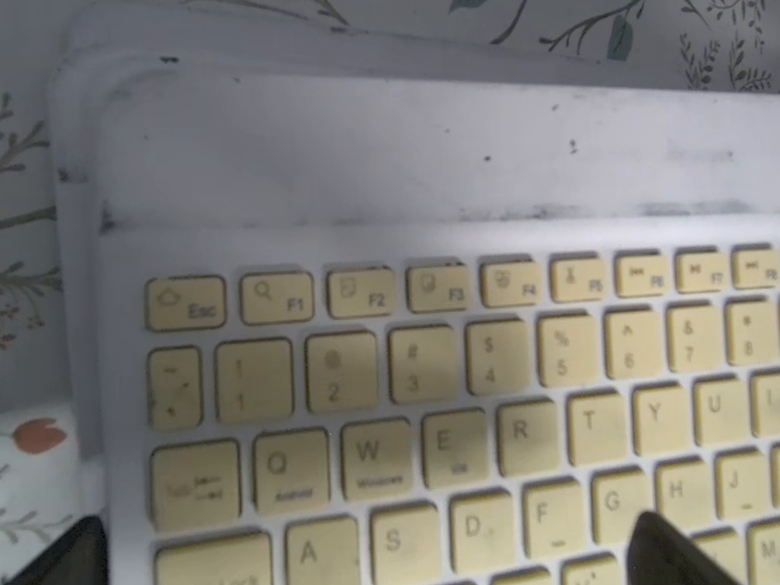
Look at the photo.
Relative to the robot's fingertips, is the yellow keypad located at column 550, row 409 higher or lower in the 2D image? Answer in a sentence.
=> The yellow keypad located at column 550, row 409 is higher in the 2D image.
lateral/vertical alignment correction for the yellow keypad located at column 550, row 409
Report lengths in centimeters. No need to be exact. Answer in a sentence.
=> To aim the arm at the yellow keypad located at column 550, row 409, jog it 4 cm to the right and 1 cm up.
